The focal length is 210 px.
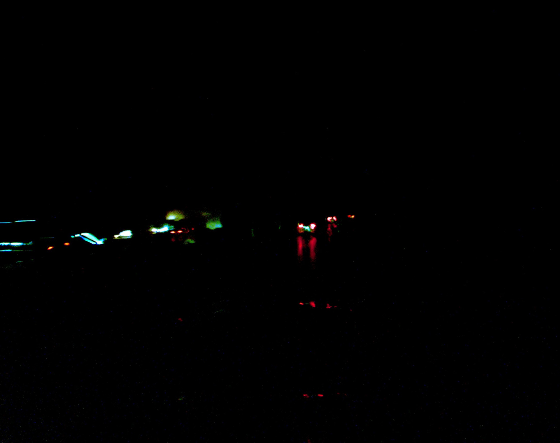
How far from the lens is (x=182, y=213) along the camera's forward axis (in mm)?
10209

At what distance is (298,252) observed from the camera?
9.73 m

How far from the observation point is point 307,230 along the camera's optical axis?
19.5 meters

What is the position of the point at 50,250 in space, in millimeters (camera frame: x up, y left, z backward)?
(-2019, 15688, -14101)

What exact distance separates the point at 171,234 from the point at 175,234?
2.74ft

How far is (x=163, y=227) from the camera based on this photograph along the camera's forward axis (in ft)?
32.6

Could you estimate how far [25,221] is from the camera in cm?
2602

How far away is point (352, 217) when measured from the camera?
59.9m

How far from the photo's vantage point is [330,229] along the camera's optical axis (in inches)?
1734

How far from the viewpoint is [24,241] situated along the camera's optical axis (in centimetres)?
2550

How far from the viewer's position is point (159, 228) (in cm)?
995

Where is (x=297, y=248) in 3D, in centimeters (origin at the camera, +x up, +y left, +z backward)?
(-150, -73, -1143)

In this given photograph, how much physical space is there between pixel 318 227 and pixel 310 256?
10.9 meters

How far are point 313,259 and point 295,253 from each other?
162 centimetres

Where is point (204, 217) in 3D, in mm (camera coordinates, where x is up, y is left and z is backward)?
(137, 3986, -10474)
